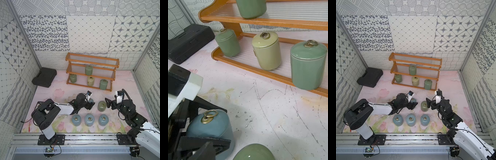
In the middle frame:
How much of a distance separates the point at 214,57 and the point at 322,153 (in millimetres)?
472

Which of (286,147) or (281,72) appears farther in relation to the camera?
(281,72)

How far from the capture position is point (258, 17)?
1.026ft

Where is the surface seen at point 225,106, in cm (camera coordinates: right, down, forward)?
(-6.0, 7.1, 38.1)

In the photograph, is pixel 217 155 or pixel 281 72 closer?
pixel 217 155

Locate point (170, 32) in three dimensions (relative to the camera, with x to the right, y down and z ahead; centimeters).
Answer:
(-41.2, -24.2, 76.4)

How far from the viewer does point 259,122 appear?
0.306 metres

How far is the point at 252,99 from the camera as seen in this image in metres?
0.358

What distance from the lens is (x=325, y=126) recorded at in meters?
0.238

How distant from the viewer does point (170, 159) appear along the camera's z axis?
20.4 cm

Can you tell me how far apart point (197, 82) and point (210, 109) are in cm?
9.7

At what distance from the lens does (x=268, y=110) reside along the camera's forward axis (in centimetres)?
31.5

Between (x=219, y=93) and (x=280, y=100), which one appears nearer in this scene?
(x=280, y=100)

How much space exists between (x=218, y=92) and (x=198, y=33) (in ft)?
1.202

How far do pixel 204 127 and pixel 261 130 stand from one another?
0.123 m

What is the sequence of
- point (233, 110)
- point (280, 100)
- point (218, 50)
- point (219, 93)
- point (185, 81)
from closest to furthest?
1. point (185, 81)
2. point (280, 100)
3. point (233, 110)
4. point (219, 93)
5. point (218, 50)

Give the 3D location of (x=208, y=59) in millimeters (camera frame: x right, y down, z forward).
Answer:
(-169, -87, 593)

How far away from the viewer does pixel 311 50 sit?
0.232 meters

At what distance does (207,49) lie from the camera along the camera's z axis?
0.661 metres

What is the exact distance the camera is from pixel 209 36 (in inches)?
27.40

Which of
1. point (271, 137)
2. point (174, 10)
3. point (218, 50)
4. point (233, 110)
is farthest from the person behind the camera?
point (174, 10)

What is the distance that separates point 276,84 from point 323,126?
162mm

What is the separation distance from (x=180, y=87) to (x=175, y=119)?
6.9 centimetres
